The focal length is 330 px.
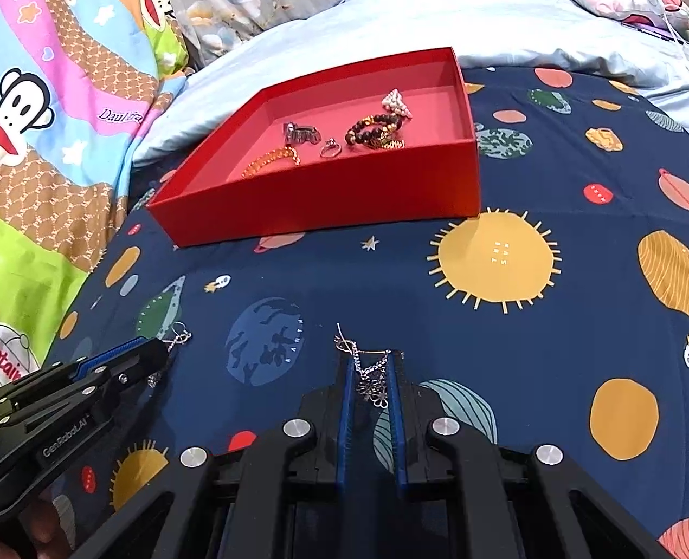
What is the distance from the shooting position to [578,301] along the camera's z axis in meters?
0.130

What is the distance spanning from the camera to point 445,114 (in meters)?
0.276

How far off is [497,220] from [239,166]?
0.888 feet

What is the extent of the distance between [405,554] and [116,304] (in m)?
0.291

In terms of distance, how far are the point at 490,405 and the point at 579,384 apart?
0.129ft

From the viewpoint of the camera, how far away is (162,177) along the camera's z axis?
441mm

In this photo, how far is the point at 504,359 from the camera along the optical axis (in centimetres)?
12.8

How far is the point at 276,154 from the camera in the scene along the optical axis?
1.024ft

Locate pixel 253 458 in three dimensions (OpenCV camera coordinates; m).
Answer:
(-0.021, 0.040, 0.066)

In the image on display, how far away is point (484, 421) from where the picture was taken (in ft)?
0.379

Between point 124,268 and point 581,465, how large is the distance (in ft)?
1.244

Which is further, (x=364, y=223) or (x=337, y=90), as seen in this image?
(x=337, y=90)

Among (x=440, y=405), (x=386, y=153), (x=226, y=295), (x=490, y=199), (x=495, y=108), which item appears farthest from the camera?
(x=495, y=108)

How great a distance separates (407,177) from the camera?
0.556ft

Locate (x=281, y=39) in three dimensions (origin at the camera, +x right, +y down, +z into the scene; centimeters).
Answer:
(-19.8, -69.7, 78.4)

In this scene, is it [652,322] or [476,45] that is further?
[476,45]

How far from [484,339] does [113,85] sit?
33.39 inches

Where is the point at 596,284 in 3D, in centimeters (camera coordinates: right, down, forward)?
(12.3, 0.2, 13.1)

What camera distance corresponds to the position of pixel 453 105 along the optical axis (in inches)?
11.18

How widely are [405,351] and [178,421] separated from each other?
13.1cm

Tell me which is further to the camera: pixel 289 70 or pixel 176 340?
pixel 289 70

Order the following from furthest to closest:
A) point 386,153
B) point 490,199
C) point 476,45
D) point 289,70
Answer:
point 289,70 > point 476,45 > point 490,199 > point 386,153

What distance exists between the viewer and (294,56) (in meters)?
0.521
